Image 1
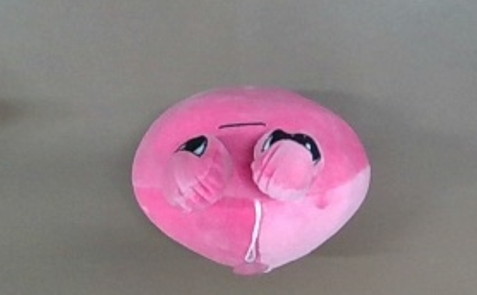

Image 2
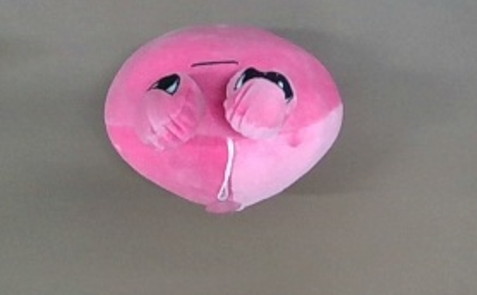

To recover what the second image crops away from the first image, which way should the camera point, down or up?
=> Up.
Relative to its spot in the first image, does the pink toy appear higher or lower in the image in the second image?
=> Higher.
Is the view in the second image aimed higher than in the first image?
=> No.
